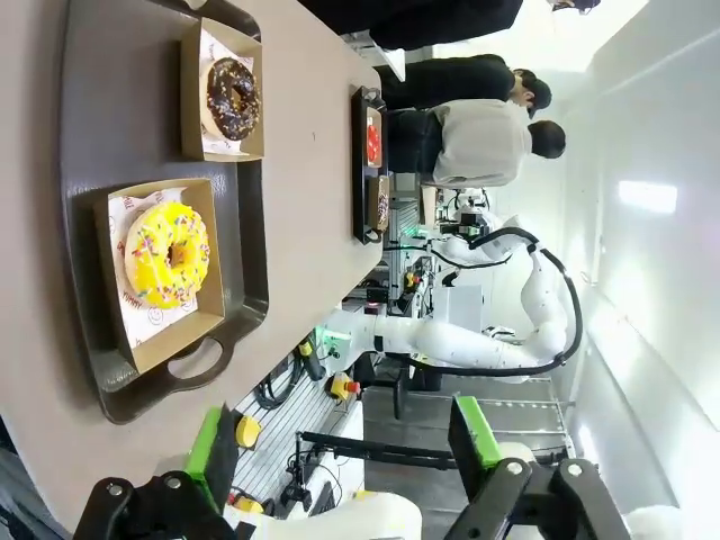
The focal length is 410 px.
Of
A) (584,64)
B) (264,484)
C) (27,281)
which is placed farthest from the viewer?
(584,64)

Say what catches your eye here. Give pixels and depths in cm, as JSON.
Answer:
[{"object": "yellow donut", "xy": [165, 254], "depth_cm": 30.5}]

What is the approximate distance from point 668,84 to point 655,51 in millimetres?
374

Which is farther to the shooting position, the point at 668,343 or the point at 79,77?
the point at 668,343

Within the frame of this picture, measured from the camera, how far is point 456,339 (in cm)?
110.7

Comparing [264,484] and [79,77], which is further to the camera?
[264,484]

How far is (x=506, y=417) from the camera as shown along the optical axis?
14.878 feet

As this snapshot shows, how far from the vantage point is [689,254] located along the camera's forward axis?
79.18 inches

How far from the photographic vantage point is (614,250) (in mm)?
3208

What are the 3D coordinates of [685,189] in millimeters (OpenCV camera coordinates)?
(2180, -572, 2047)

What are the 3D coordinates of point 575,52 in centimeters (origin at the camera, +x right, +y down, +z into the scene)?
(234.8, -241.9, 351.0)

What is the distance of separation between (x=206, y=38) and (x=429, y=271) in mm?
2786

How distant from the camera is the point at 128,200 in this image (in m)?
0.290

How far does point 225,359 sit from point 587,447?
156.98 inches

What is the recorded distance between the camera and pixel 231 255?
1.540ft

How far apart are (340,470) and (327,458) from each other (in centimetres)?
12.4

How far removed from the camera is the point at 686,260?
80.20 inches

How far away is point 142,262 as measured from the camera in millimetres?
286
